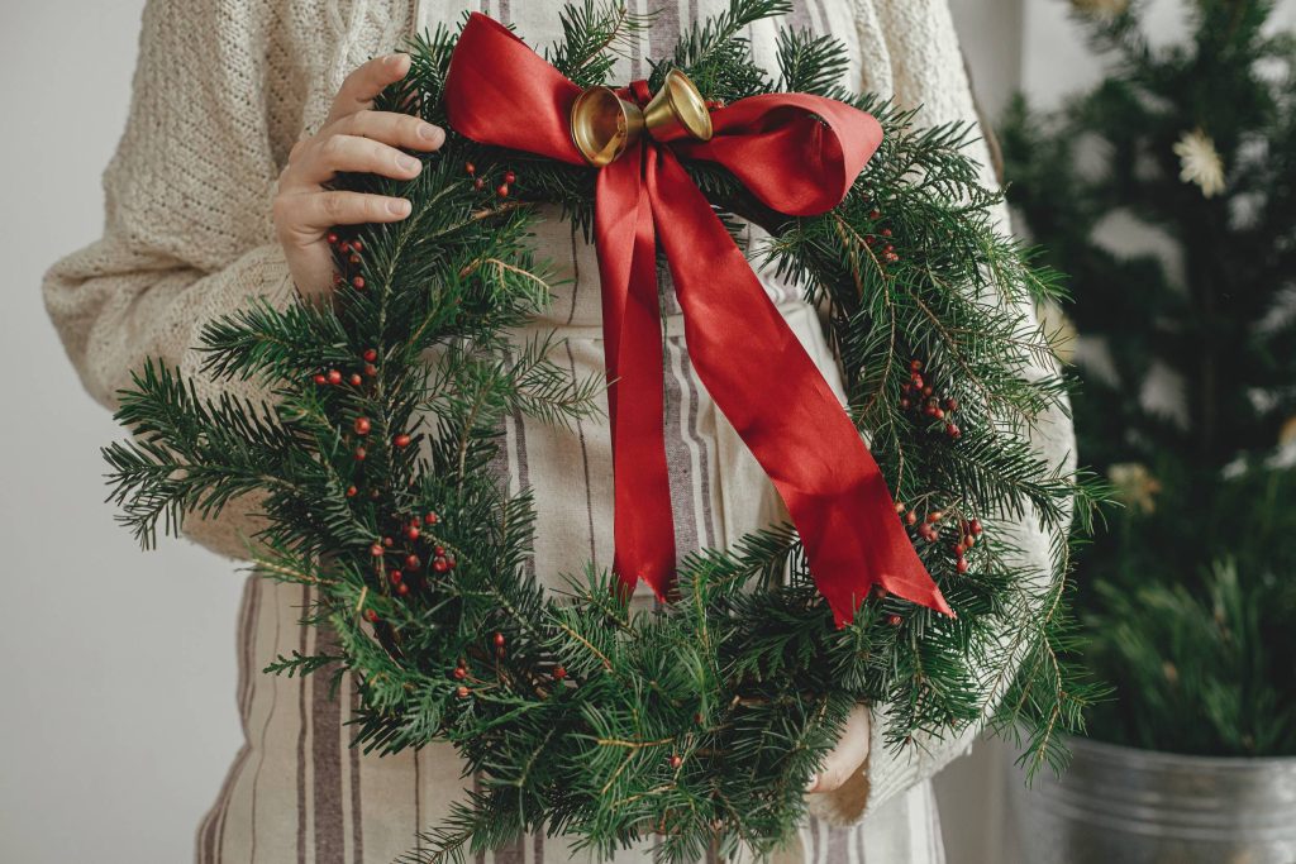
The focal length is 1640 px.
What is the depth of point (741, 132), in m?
0.862
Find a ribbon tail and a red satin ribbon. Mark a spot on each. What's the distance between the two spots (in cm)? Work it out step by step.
Ribbon tail: at (784, 409), depth ≈ 87.0 cm
Red satin ribbon: at (715, 314), depth ≈ 86.9 cm
Difference across the image ≈ 6.2 cm
Depth difference = 87.0 - 86.9 = 0.1 cm
Distance = sqrt(difference across the image^2 + depth difference^2) = sqrt(6.2^2 + 0.1^2) = 6.2 cm
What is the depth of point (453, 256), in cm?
84.1
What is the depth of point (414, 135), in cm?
83.0
